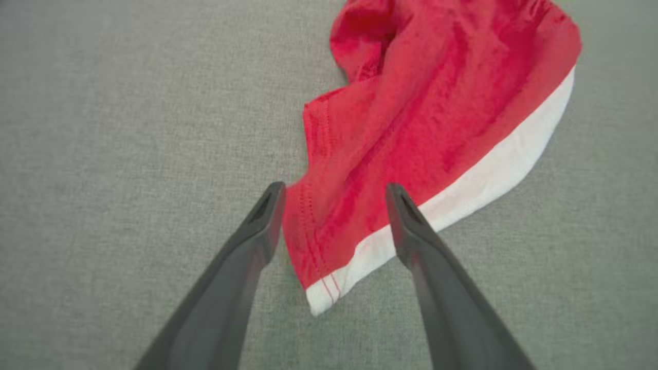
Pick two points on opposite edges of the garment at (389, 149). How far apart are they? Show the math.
Actual size ≈ 15.7 cm
Opposite edges: (305, 132), (524, 176)
Size in pixels = √((524 - 305)² + (176 - 132)²) = 223 px
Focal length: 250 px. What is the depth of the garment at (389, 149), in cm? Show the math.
Distance from the camera = focal length × actual size / size in pixels = 250 × 15.7 / 223 = 17.6 cm
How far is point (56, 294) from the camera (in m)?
0.13
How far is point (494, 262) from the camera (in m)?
0.16
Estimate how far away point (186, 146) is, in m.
0.17
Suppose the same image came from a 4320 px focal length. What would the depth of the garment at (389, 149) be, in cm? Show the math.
Distance from the camera = focal length × actual size / size in pixels = 4320 × 15.7 / 223 = 304.1 cm
